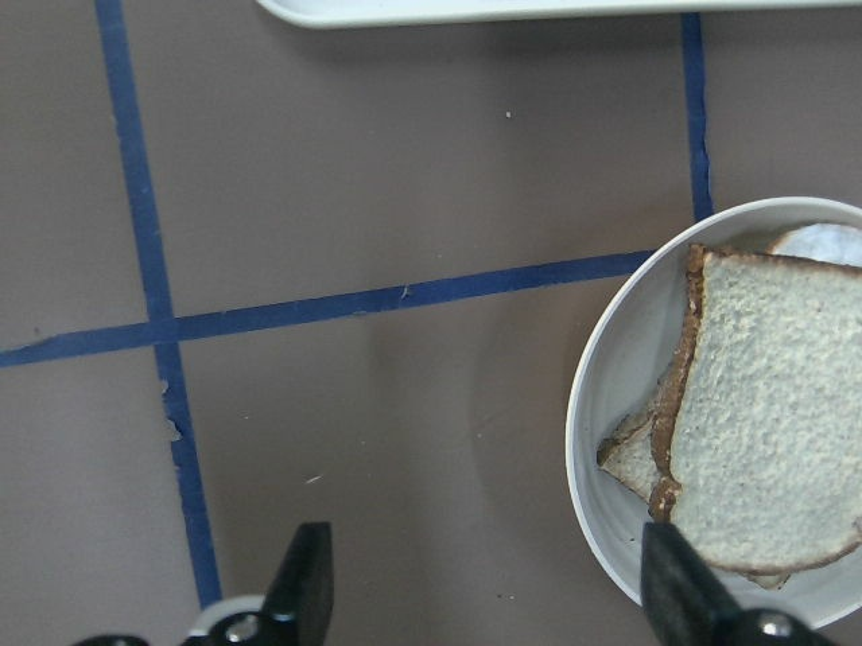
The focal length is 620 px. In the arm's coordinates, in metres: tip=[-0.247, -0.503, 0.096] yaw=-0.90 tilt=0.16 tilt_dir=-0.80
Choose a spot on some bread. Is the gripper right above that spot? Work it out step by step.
Bread: pixel (758, 429)
Spot straight below the gripper: (421, 430)
Error right in the image ≈ 0.134 m
Error up in the image ≈ 0.002 m
Image right, in the arm's axes = (cos(yaw), sin(yaw)) = (cos(-0.90), sin(-0.90)) = (0.622, -0.783)
Image up, in the arm's axes = (-sin(yaw), cos(yaw)) = (0.783, 0.622)
Move = error right · image right + error up · image up = 0.134 · (0.622, -0.783) + 0.002 · (0.783, 0.622) = (0.085, -0.104) m
New position = tip + move = (-0.247, -0.503) + (0.085, -0.104) = (-0.162, -0.607) m
Distance to move = √(0.085² + (-0.104)²) = 0.134 m
Lined up (within 0.02 m)? 0.134 ≥ 0.02, so no
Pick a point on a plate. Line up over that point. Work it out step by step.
Plate: pixel (636, 335)
Spot straight below the gripper: (421, 430)
Error right in the image ≈ 0.099 m
Error up in the image ≈ 0.039 m
Image right, in the arm's axes = (cos(yaw), sin(yaw)) = (cos(-0.90), sin(-0.90)) = (0.622, -0.783)
Image up, in the arm's axes = (-sin(yaw), cos(yaw)) = (0.783, 0.622)
Move = error right · image right + error up · image up = 0.099 · (0.622, -0.783) + 0.039 · (0.783, 0.622) = (0.092, -0.053) m
New position = tip + move = (-0.247, -0.503) + (0.092, -0.053) = (-0.155, -0.556) m
Distance to move = √(0.092² + (-0.053)²) = 0.106 m
Lined up before the move (within 0.02 m)? 0.106 ≥ 0.02, so no
